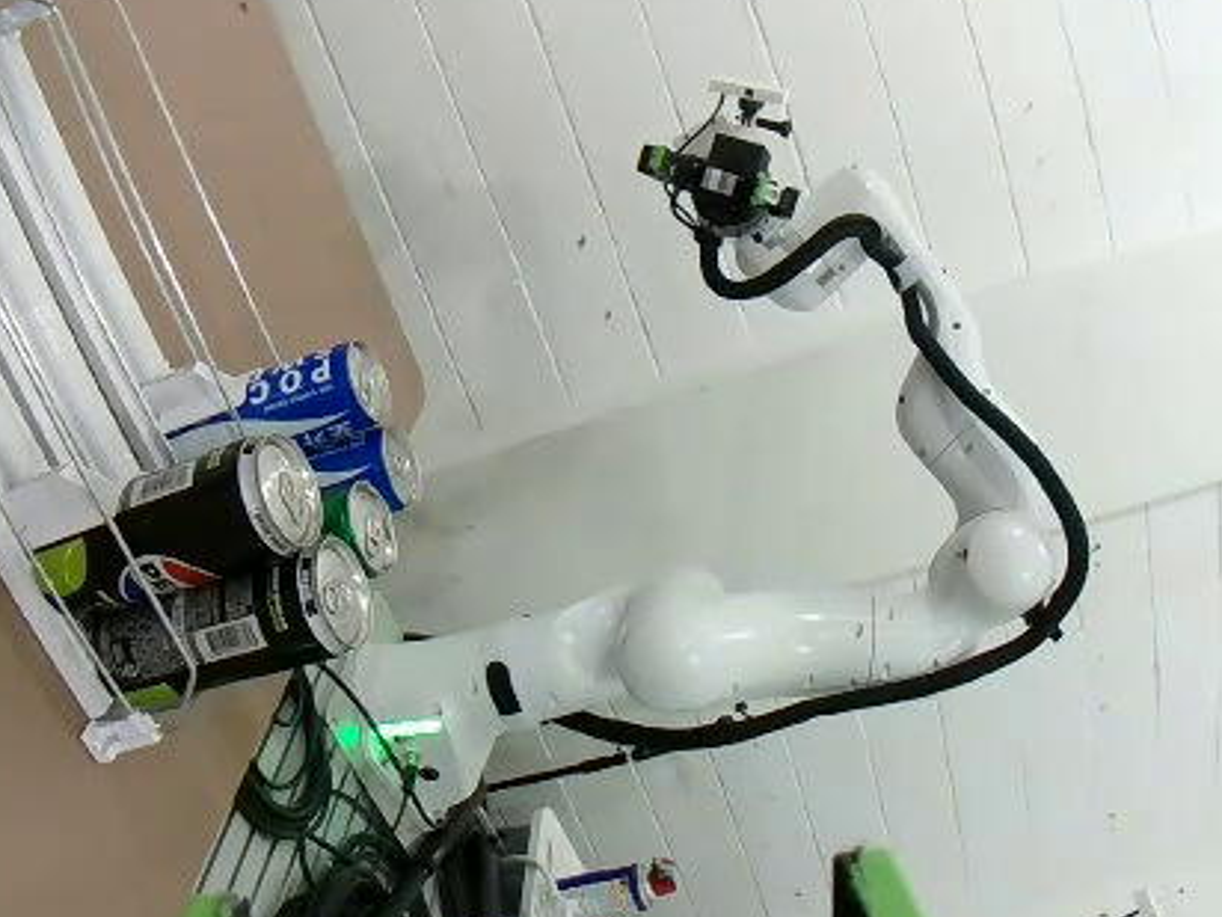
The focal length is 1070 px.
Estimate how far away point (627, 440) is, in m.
2.091
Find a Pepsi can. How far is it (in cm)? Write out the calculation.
Pixel: (197, 520)
Edge pixels: (159, 471), (199, 586)
Span in the image = √((199 - 159)² + (586 - 471)²) = 122 px
Physical span ≈ 5.4 cm
Depth = focal length × physical span / span in the image = 1070 × 5.4 / 122 = 47.4 cm
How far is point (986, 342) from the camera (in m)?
1.913
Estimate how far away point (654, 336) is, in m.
2.016
